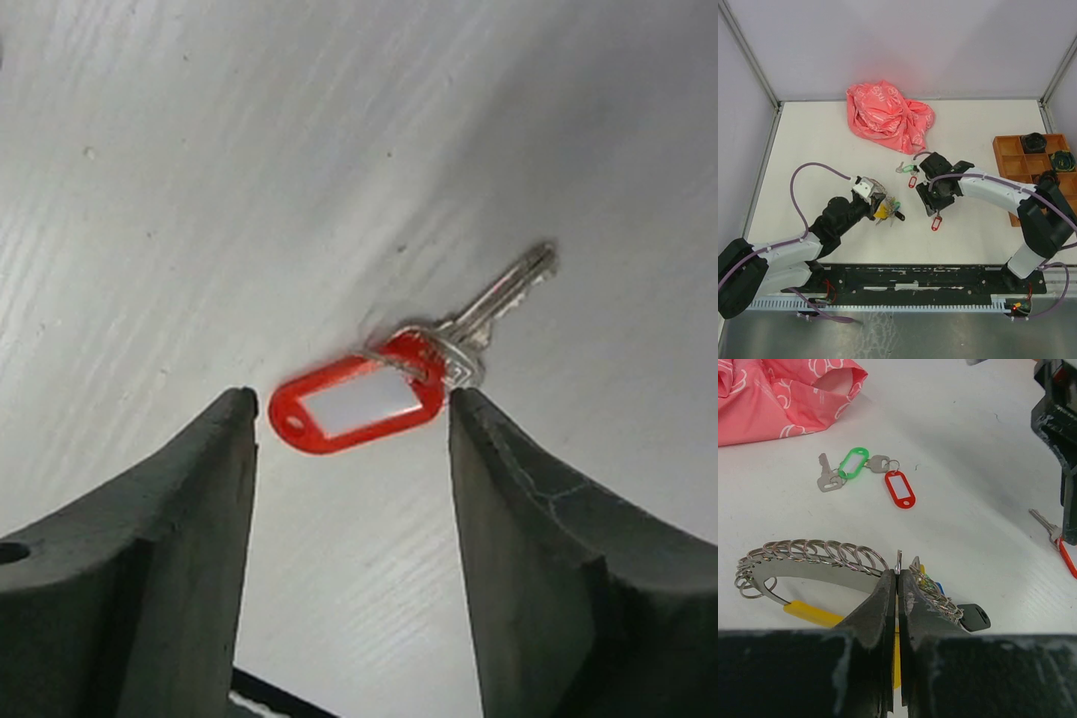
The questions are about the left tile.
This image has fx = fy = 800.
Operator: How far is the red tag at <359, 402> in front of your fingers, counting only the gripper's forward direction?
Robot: 2.6 cm or so.
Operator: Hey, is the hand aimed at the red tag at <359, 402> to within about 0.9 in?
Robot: nope
